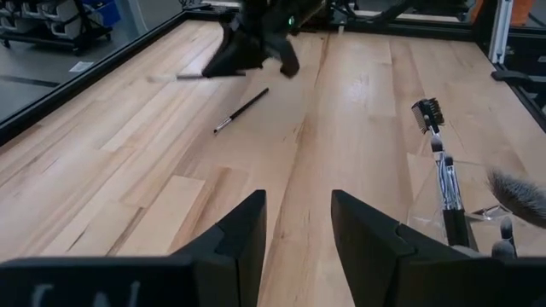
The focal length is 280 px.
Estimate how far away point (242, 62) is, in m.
0.372
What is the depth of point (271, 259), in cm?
25.3
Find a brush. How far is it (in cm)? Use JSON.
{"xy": [518, 194], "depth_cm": 13.9}
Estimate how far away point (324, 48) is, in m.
0.610
